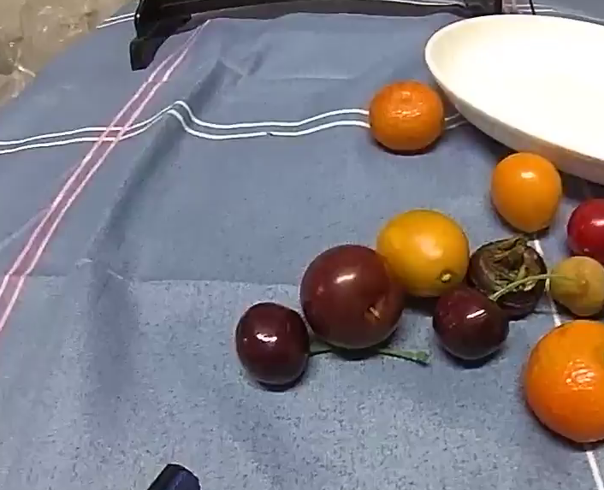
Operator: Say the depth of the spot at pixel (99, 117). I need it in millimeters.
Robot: The camera is 393 mm from the spot at pixel (99, 117).
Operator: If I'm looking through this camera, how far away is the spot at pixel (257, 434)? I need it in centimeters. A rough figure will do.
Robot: That's 18 cm.
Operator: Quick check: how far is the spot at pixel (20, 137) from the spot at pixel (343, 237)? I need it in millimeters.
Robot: ~305 mm
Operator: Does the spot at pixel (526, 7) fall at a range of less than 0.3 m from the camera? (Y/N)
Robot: N.
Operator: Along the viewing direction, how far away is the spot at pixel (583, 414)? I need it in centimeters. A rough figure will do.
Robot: Its depth is about 14 cm.
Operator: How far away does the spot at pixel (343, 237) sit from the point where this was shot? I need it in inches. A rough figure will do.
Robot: It's about 10 in away.
